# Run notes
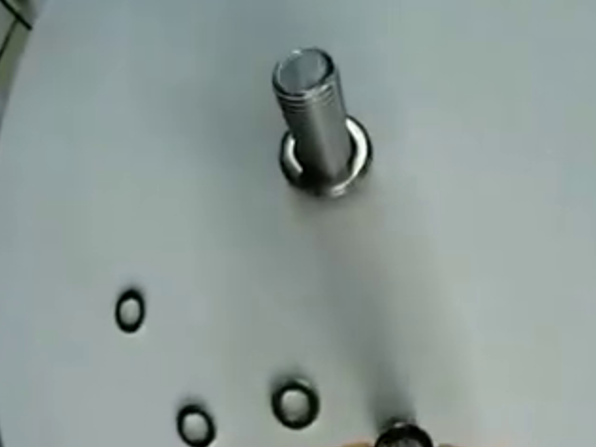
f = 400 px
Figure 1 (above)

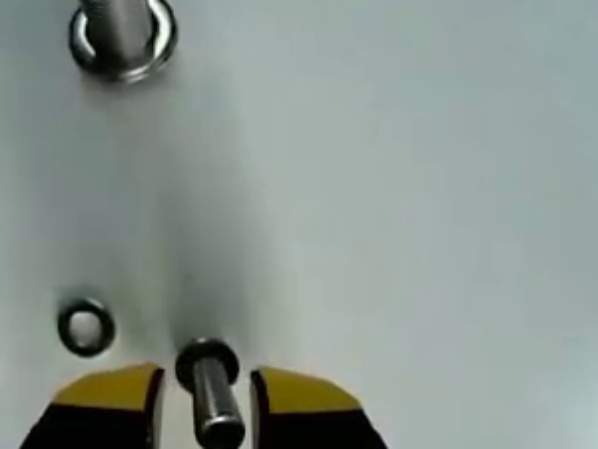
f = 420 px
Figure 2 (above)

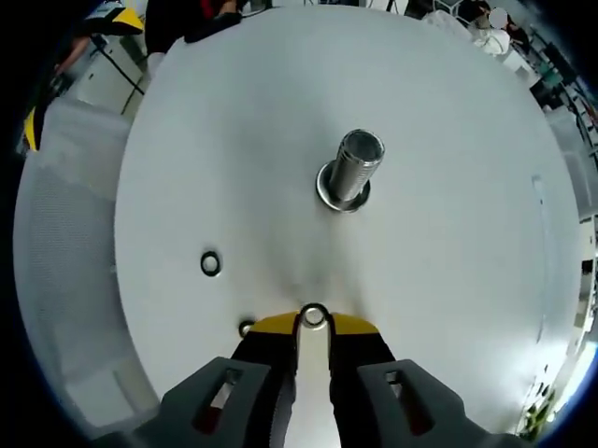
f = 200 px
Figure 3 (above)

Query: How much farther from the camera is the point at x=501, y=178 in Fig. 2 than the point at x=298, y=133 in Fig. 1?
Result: 38 mm.
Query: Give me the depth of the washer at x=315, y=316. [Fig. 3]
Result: 126 mm.
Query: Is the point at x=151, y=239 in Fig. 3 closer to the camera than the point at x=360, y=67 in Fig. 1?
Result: Yes.
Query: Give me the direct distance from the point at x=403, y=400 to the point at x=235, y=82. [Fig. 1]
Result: 165 mm.
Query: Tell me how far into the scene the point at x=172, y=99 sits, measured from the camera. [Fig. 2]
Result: 133 mm.
